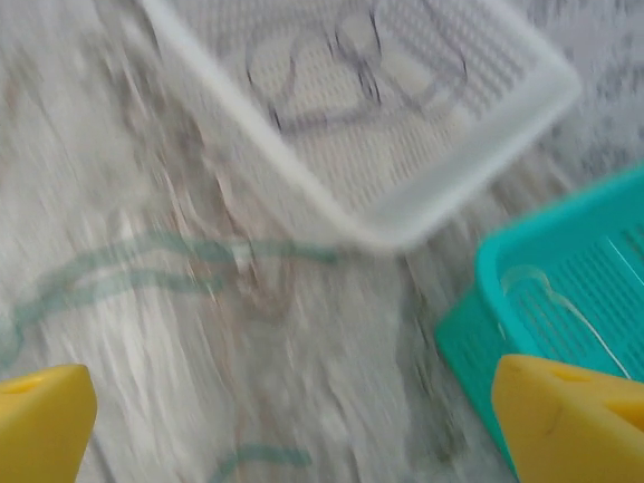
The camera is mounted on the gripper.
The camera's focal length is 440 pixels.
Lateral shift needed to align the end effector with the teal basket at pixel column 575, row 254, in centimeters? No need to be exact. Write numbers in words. Right twenty-nine centimetres
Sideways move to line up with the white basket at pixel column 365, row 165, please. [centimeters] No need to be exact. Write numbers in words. Right seven centimetres
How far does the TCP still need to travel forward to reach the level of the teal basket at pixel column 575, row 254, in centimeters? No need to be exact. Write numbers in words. Thirty centimetres
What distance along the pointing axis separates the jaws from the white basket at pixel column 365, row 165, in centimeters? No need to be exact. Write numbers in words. Thirty centimetres
